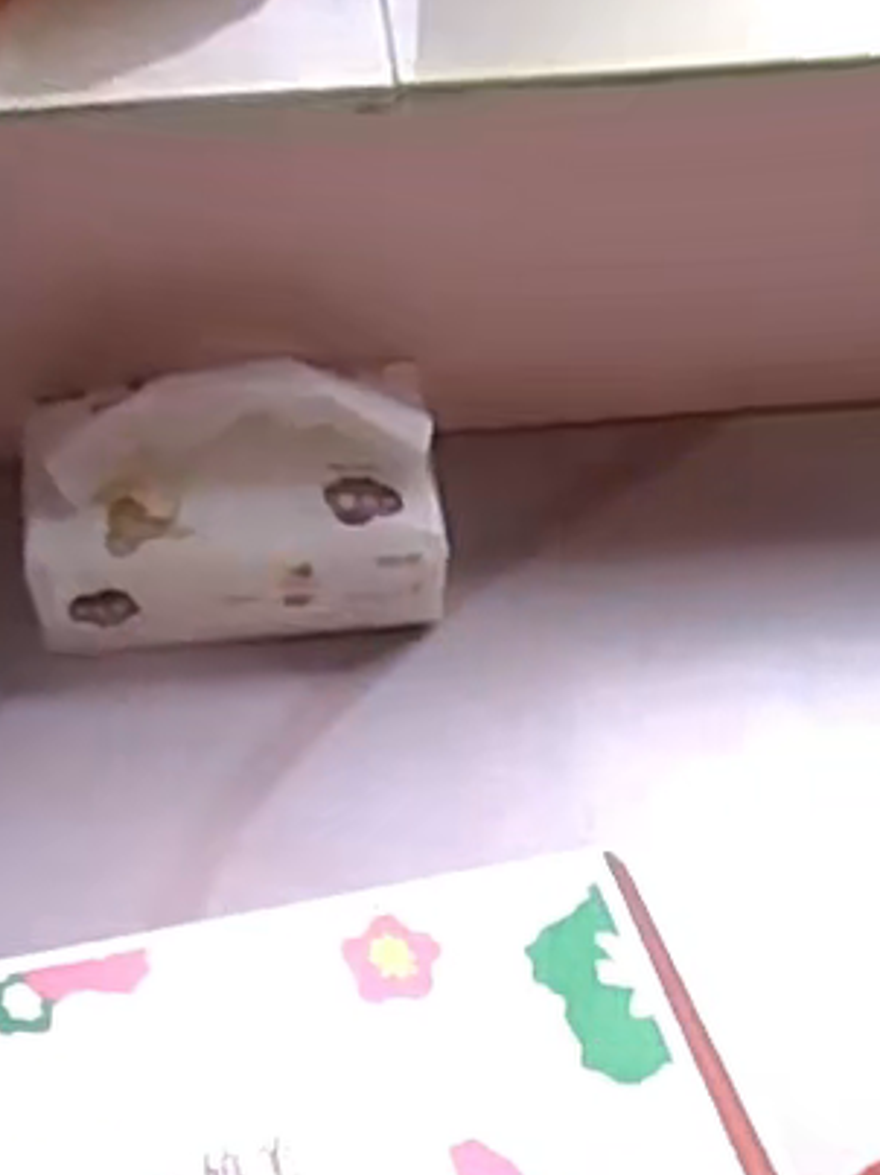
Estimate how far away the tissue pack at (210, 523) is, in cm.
68.4
